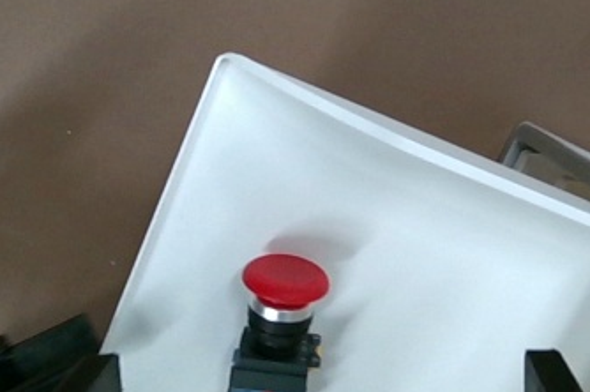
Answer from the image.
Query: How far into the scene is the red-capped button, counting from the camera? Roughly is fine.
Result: approximately 29 cm
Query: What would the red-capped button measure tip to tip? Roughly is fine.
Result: approximately 4 cm
